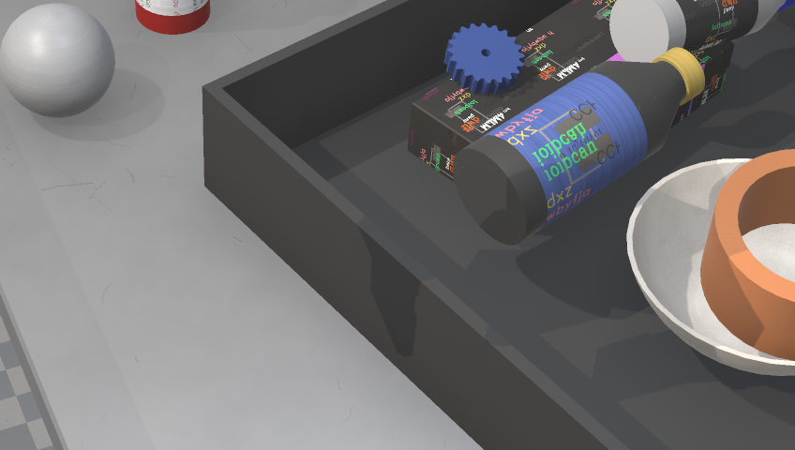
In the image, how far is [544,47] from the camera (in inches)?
40.52

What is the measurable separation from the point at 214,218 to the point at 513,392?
0.234 m

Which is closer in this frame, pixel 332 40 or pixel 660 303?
pixel 660 303

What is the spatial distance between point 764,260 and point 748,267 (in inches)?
5.06

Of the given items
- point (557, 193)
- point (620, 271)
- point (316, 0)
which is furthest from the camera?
point (316, 0)

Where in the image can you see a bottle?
(573, 143)

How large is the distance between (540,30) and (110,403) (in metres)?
0.357

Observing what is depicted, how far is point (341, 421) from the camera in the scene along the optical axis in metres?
0.868

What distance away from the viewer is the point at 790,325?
0.833m

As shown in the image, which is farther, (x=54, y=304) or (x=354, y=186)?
(x=354, y=186)

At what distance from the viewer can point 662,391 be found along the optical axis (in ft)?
2.927

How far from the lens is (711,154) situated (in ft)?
3.370

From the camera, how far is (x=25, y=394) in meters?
1.991

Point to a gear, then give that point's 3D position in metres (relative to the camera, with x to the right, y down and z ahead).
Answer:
(484, 59), at (0.050, -0.096, 0.994)

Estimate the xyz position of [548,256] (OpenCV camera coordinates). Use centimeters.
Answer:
(8.5, 1.8, 95.7)

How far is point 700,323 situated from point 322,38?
0.263 metres

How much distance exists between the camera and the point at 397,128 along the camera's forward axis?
102.6 cm

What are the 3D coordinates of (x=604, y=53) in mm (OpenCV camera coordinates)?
(124, -103, 1028)

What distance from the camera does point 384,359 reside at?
90.0 centimetres
